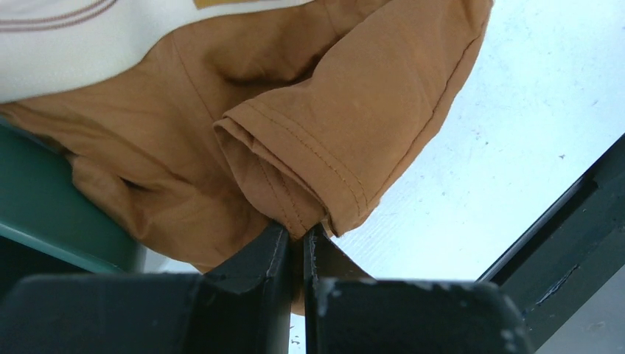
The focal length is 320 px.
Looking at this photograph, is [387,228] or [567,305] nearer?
[387,228]

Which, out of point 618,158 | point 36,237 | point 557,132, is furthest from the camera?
point 618,158

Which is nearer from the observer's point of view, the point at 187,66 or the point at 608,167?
the point at 187,66

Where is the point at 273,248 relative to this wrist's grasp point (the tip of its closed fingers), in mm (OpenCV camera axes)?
(-6, 3, -54)

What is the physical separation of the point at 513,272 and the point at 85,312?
0.373 meters

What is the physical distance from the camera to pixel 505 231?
11.41 inches

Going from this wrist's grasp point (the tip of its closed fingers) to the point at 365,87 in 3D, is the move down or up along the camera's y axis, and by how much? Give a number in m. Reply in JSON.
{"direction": "up", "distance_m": 0.053}

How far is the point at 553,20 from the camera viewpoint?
0.228 metres

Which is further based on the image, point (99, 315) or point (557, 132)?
point (557, 132)

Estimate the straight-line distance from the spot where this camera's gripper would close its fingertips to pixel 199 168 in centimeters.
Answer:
5.9

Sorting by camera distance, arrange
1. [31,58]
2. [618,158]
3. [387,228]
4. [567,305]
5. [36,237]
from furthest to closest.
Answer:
[567,305]
[618,158]
[387,228]
[31,58]
[36,237]

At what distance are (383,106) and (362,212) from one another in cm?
4.4

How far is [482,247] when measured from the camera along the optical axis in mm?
287

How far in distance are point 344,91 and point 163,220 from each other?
0.348ft

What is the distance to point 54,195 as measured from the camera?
0.471 feet

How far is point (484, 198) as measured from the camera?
0.877 ft

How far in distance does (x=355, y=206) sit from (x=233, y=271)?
6.4cm

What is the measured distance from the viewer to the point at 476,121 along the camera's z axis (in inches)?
9.36

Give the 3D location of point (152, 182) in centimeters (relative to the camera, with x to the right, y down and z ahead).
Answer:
(-8.0, 0.1, 16.0)

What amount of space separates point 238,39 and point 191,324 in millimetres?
161

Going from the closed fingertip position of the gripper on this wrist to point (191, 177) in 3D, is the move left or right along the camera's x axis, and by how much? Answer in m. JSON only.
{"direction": "left", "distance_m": 0.056}

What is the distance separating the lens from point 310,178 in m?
0.118

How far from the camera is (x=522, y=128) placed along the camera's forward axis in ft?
0.834

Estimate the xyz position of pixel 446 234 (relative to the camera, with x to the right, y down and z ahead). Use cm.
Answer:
(11.4, 4.5, 26.7)

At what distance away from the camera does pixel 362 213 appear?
132mm

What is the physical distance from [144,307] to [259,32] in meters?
0.164

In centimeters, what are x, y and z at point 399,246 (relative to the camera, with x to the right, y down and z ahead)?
(7.2, 5.3, 25.7)
